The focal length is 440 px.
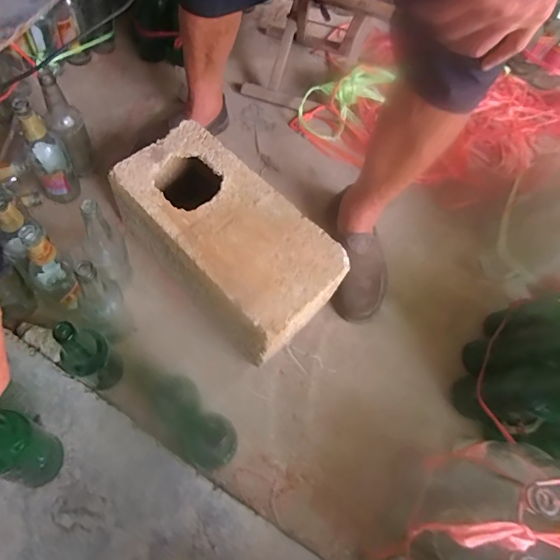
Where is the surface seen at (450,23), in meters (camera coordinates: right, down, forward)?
(0.175, -0.269, 0.460)

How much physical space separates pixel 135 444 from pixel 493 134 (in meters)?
1.023

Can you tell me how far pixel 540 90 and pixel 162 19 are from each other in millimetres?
943

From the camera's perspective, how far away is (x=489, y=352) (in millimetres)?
781

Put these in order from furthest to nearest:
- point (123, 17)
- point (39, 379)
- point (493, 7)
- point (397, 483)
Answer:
1. point (123, 17)
2. point (397, 483)
3. point (39, 379)
4. point (493, 7)

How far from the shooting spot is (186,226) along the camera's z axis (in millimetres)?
661

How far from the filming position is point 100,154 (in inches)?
34.88

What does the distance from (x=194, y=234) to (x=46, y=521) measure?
0.469 m

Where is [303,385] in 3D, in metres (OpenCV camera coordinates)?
(0.033, 0.178, 0.794)

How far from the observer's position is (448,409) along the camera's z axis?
824mm

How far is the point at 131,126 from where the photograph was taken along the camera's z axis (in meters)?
0.939

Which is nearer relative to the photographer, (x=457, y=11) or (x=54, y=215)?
(x=457, y=11)

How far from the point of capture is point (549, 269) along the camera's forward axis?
872 mm

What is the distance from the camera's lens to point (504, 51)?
478 millimetres

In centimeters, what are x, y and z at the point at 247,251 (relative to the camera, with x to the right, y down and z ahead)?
(-5.3, -4.5, 66.2)

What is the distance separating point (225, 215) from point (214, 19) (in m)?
0.318

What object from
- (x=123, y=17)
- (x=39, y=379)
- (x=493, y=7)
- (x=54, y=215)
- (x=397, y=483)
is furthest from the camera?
(x=123, y=17)

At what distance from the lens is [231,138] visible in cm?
100.0

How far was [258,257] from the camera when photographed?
66.2 cm

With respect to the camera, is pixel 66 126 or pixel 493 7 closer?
pixel 493 7

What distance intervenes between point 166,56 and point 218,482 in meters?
0.966

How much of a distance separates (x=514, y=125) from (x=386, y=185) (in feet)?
1.784

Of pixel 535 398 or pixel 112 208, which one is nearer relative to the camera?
pixel 535 398
